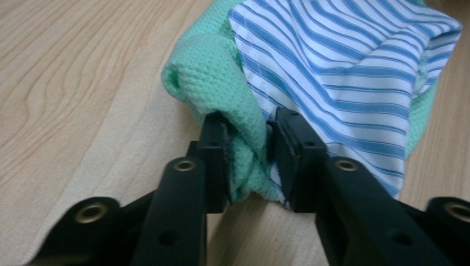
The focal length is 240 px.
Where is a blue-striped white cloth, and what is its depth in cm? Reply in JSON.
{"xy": [343, 58], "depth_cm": 12.7}
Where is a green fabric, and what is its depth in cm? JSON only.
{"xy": [203, 78], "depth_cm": 8.6}
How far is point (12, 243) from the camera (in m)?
0.089
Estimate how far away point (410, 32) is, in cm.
12.4
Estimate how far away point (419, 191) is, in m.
0.113
